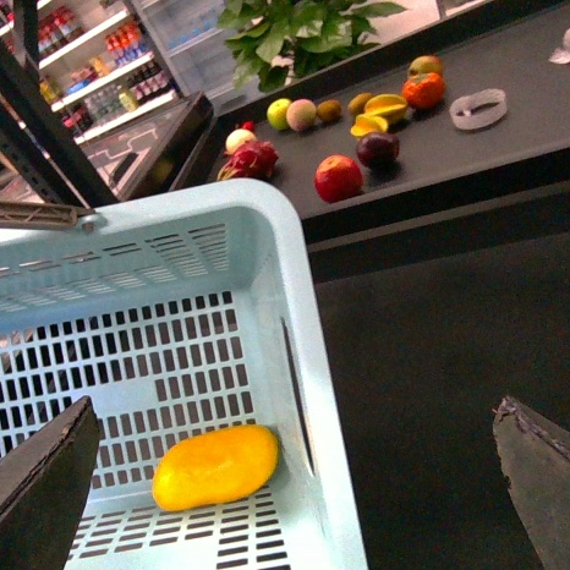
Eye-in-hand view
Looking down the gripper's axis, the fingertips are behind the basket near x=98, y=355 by 32.6 cm.
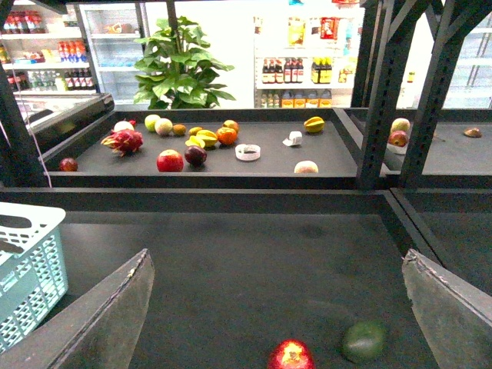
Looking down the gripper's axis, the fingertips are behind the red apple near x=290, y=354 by 19.3 cm.
